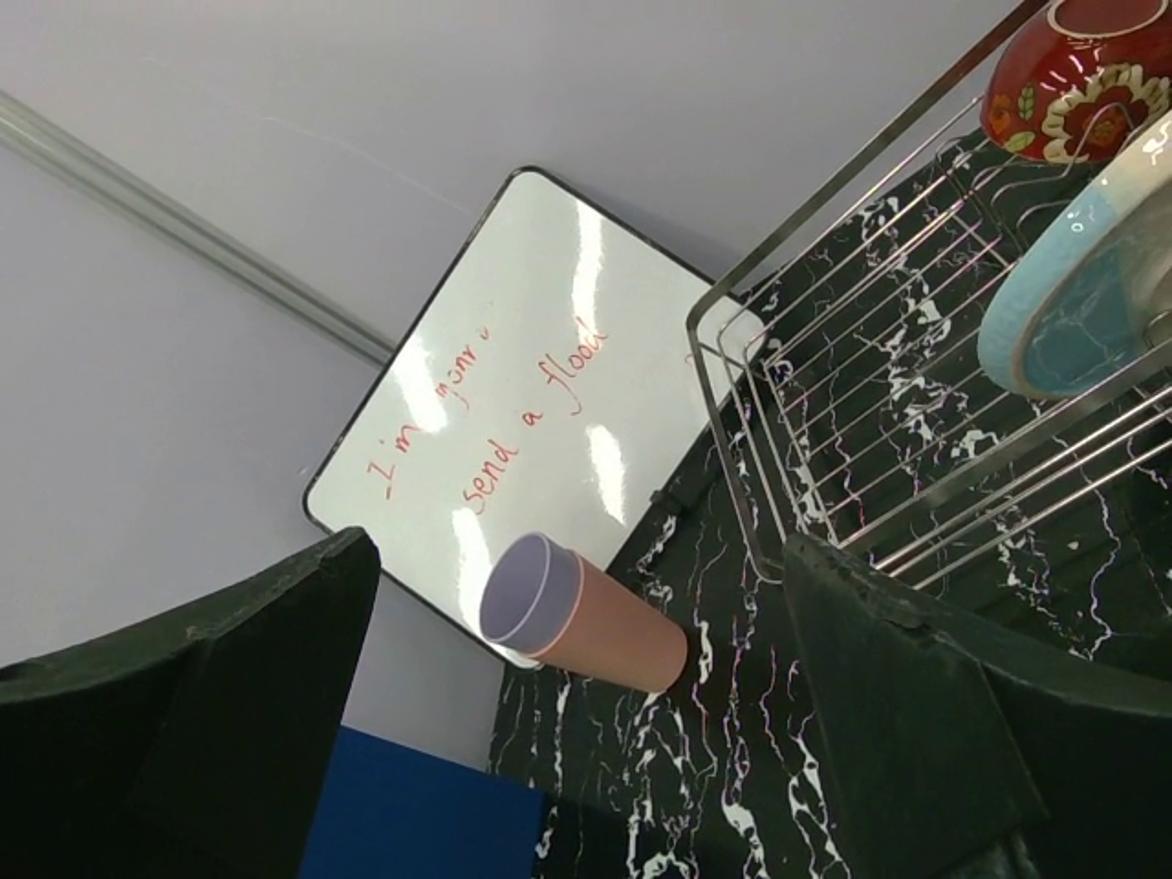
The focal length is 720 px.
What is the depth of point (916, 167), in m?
0.659
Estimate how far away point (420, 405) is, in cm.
70.7
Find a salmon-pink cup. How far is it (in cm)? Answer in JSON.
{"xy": [552, 608], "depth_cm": 50.2}
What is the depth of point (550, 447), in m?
0.694
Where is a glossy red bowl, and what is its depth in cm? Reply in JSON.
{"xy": [1081, 77], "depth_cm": 41.7}
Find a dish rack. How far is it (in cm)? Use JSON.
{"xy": [865, 431], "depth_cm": 55.4}
